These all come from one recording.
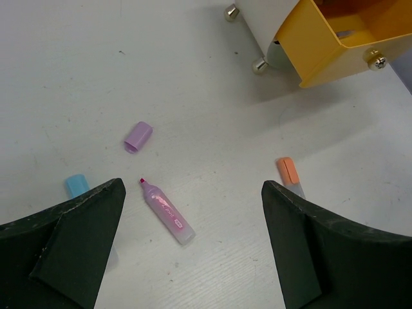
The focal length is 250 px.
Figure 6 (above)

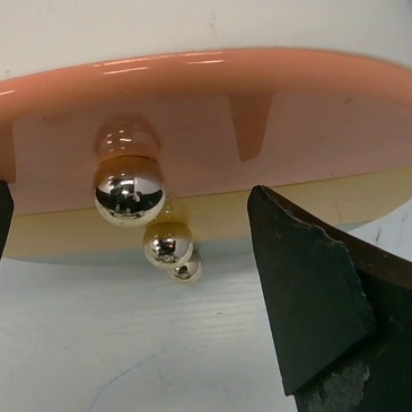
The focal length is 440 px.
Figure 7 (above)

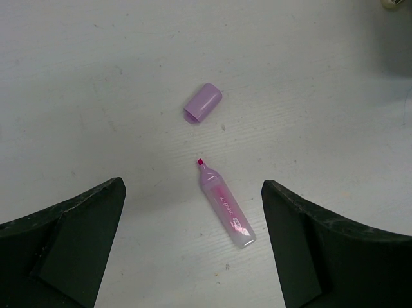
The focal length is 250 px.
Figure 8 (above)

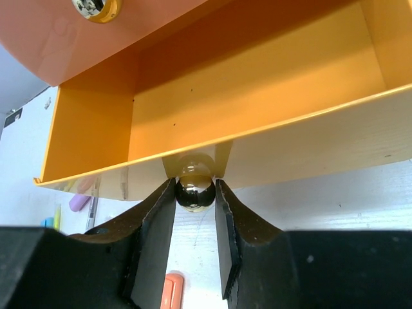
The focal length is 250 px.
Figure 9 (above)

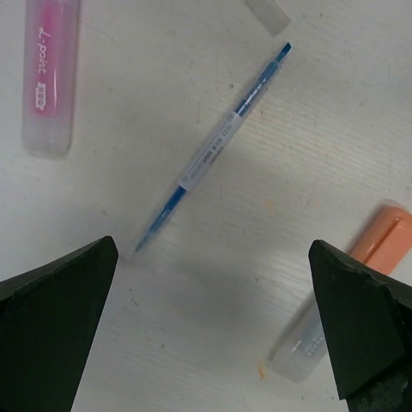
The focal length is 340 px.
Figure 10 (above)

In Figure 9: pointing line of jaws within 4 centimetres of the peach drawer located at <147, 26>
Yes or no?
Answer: No.
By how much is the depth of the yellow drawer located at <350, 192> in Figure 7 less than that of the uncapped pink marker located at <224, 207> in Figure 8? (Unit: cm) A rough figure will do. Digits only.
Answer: 8
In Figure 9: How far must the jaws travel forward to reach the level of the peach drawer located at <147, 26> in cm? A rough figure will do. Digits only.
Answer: 6
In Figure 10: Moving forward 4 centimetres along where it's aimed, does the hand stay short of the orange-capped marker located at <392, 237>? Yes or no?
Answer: No.
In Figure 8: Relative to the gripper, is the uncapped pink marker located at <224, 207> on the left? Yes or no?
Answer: No.
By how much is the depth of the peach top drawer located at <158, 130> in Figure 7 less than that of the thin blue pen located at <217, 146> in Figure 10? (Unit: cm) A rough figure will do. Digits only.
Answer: 6
